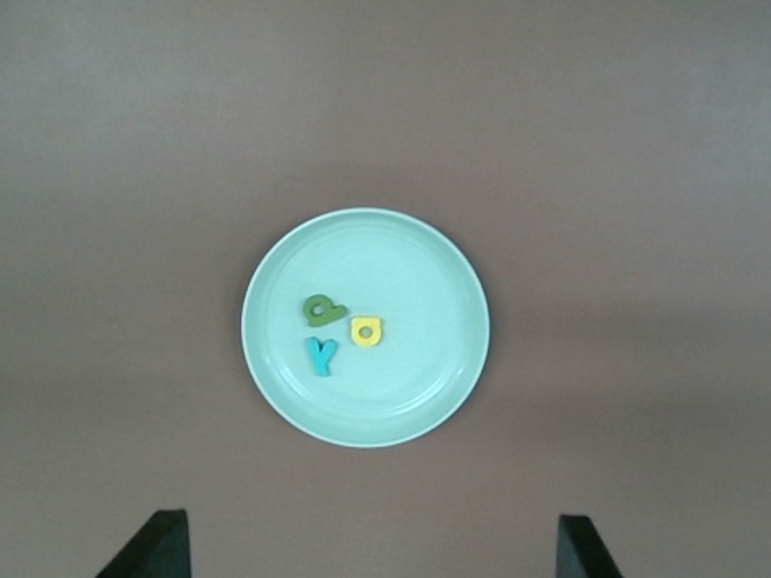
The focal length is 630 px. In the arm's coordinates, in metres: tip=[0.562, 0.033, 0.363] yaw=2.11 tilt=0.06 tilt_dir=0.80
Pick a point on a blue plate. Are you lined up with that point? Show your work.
Blue plate: at (381, 264)
Spot straight below the gripper: (396, 296)
Offset right in the image ≈ -0.012 m
Offset up in the image ≈ 0.027 m
Image right, in the arm's axes = (cos(yaw), sin(yaw)) = (cos(2.11), sin(2.11)) = (-0.513, 0.858)
Image up, in the arm's axes = (-sin(yaw), cos(yaw)) = (-0.858, -0.513)
Move = offset right * image right + offset up * image up = -0.012 * (-0.513, 0.858) + 0.027 * (-0.858, -0.513) = (-0.017, -0.024) m
Goal = tip + move = (0.562, 0.033) + (-0.017, -0.024) = (0.545, 0.009) m
Distance to move = sqrt((-0.017)^2 + (-0.024)^2) = 0.029 m
Lined up (within 0.02 m)? 0.029 >= 0.02, so no
